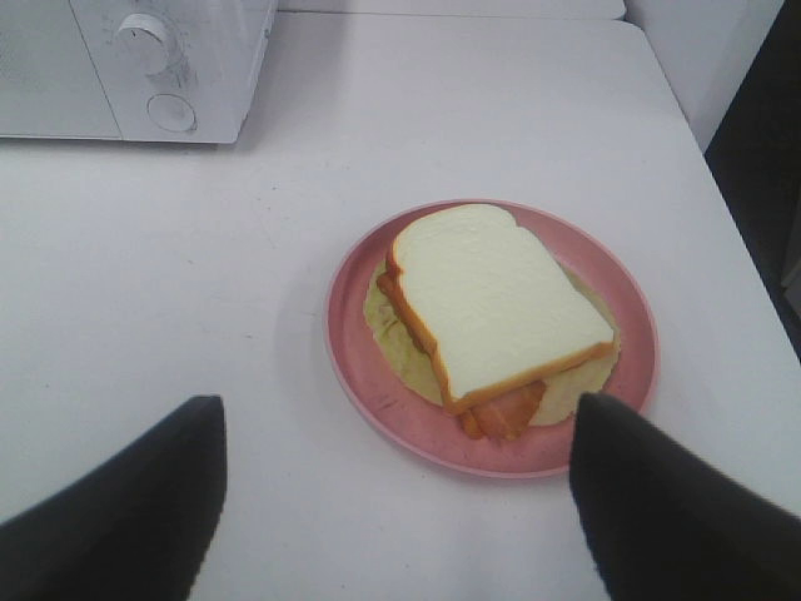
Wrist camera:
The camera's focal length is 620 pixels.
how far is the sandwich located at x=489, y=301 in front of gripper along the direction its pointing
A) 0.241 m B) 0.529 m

A

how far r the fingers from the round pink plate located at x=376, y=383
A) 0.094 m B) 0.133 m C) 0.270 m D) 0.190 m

C

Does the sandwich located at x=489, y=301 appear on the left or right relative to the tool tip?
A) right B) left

A

